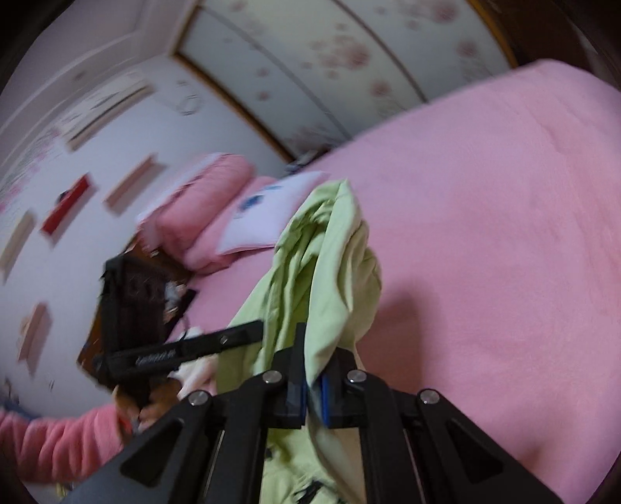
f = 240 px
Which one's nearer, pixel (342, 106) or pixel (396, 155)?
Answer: Pixel (396, 155).
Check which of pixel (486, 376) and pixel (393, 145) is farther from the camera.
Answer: Pixel (393, 145).
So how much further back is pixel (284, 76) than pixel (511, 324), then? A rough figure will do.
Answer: 132 cm.
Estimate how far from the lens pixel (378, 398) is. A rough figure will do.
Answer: 6 cm.
